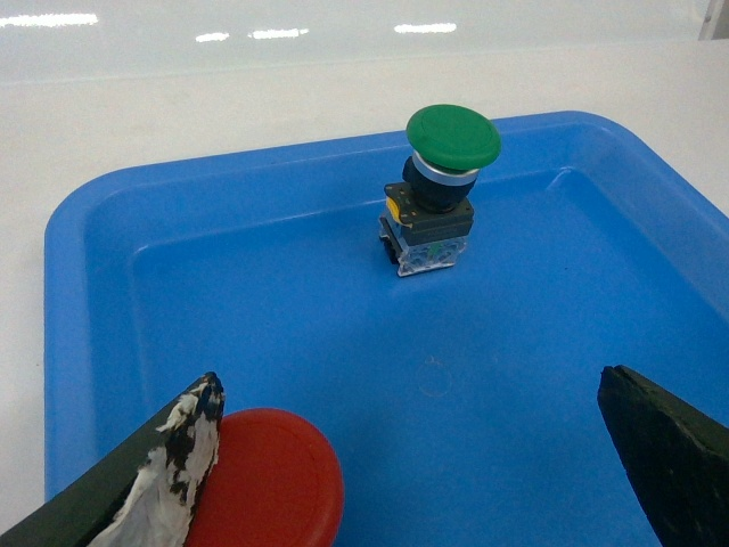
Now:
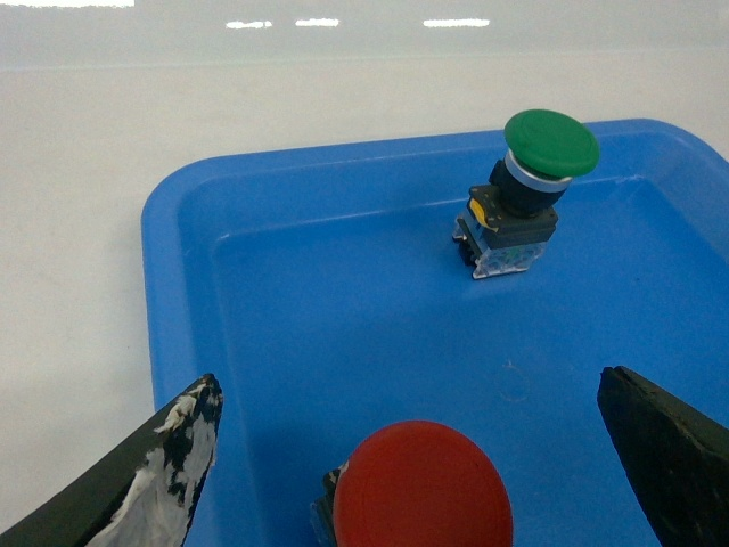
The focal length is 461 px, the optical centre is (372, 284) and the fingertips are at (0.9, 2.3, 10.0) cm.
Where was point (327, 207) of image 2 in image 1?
[250, 213]
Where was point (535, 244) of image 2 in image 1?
[456, 238]
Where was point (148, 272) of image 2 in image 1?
[48, 291]
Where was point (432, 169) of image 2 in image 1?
[356, 169]
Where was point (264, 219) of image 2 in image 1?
[185, 228]
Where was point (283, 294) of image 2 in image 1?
[204, 305]
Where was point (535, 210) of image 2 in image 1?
[448, 204]
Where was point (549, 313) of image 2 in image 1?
[474, 307]
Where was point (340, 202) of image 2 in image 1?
[263, 207]
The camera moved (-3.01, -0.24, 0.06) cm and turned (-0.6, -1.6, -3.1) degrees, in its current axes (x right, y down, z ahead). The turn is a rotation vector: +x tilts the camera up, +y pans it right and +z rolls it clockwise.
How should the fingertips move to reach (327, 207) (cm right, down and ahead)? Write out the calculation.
Same point in image 1: (250, 213)
Lens distortion: small
With the camera's turn undone = (250, 213) rotated by (0.6, 1.6, 3.1) degrees = (268, 202)
Disparity in x = 268 − 327 = -59 px
Pixels from centre = 268 − 372 = -104 px
Depth = (focal length × move right − pixels from centre × move ahead) ÷ disparity = (461 × (-3.01) − (-104) × 0.06) ÷ (-59) = (-1387.61 − (-6.24)) ÷ (-59) = -1381.37 ÷ (-59) = 23.4 cm
Right of the camera = (x − centre x) × depth ÷ focal length = (327 − 372) × 23.4 ÷ 461 = -2.3 cm
Down from the camera = (y − centre y) × depth ÷ focal length = (207 − 284) × 23.4 ÷ 461 = -3.9 cm
From the fingertips = (right, down, depth) − fingertips = (-2.3, -3.9, 23.4) − (0.9, 2.3, 10.0) = (-3.2, -6.2, 13.4) cm
If I closed now, would that point be between the fingertips? no
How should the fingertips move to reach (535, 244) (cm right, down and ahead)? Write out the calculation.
Same point in image 1: (456, 238)
Lens distortion: small
With the camera's turn undone = (456, 238) rotated by (0.6, 1.6, 3.1) degrees = (472, 238)
Disparity in x = 472 − 535 = -63 px
Pixels from centre = 472 − 372 = 100 px
Depth = (focal length × move right − pixels from centre × move ahead) ÷ disparity = (461 × (-3.01) − 100 × 0.06) ÷ (-63) = (-1387.61 − 6) ÷ (-63) = -1393.61 ÷ (-63) = 22.1 cm
Right of the camera = (x − centre x) × depth ÷ focal length = (535 − 372) × 22.1 ÷ 461 = 7.8 cm
Down from the camera = (y − centre y) × depth ÷ focal length = (244 − 284) × 22.1 ÷ 461 = -1.9 cm
From the fingertips = (right, down, depth) − fingertips = (7.8, -1.9, 22.1) − (0.9, 2.3, 10.0) = (6.9, -4.2, 12.1) cm
If I closed now, would that point be between the fingertips? no
